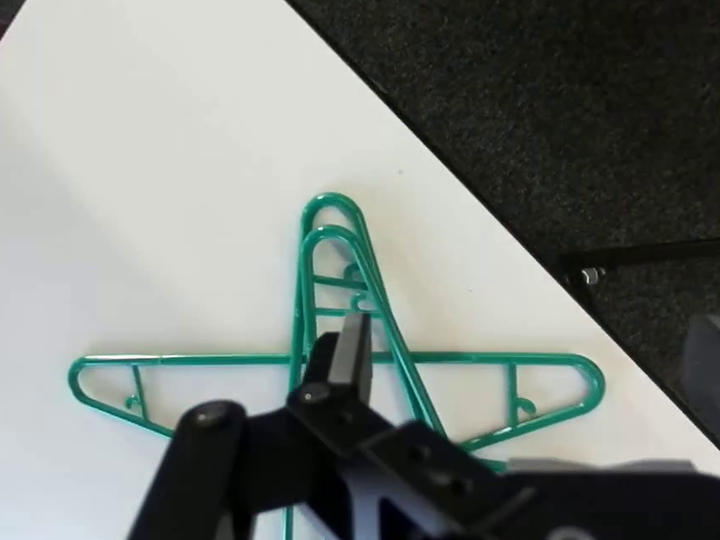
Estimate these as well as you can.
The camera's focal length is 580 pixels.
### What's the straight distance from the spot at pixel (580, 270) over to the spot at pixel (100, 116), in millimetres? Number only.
814

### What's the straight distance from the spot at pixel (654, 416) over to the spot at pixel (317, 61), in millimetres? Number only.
333

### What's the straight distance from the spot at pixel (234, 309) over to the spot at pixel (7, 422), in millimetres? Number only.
245

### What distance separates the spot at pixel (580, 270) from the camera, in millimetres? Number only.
992

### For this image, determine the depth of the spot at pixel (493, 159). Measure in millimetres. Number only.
1090

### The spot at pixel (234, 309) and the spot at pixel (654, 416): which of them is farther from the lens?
spot at pixel (234, 309)

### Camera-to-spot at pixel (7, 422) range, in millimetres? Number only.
525

